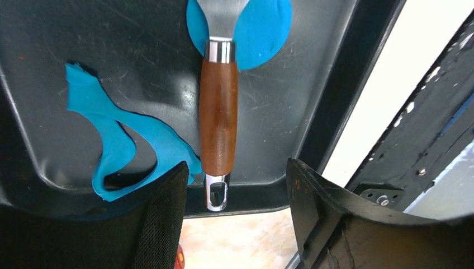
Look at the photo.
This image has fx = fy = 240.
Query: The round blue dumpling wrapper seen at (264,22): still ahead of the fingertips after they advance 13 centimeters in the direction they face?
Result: nope
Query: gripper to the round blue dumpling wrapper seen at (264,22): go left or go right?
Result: right
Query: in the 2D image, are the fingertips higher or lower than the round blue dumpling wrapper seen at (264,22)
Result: lower
